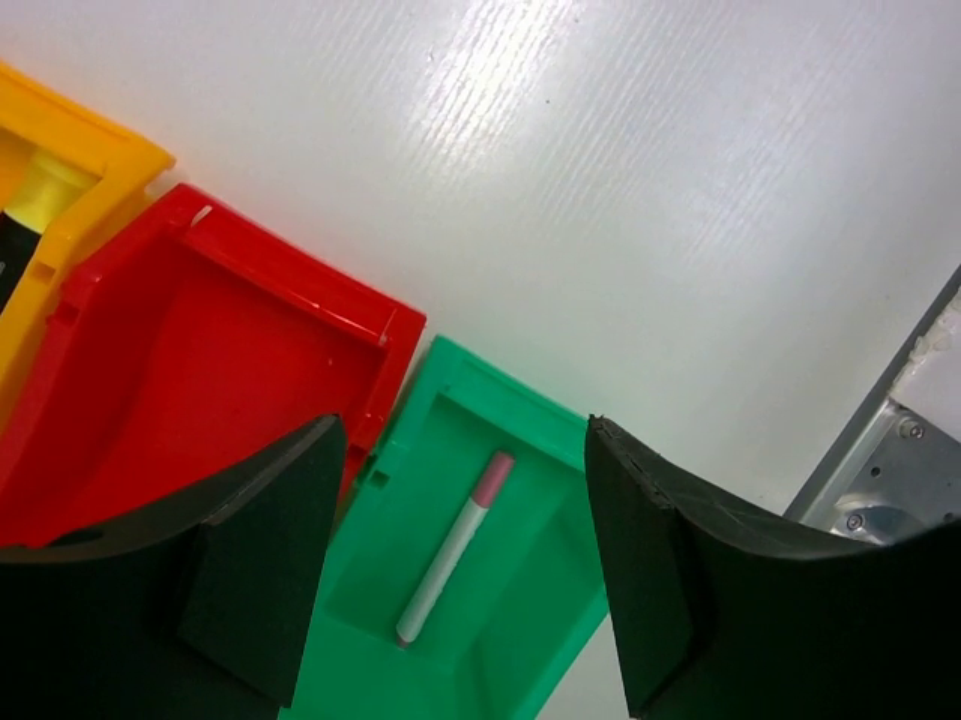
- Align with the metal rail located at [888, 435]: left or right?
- Right
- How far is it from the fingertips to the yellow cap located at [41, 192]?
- Roughly 9.1 inches
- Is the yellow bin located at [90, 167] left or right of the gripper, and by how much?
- 5.8 inches left
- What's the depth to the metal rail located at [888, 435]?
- Roughly 13.2 inches
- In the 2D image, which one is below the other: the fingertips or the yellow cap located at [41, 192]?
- The fingertips
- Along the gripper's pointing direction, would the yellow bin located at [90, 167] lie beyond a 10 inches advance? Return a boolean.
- False
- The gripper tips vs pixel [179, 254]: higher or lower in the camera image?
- Lower
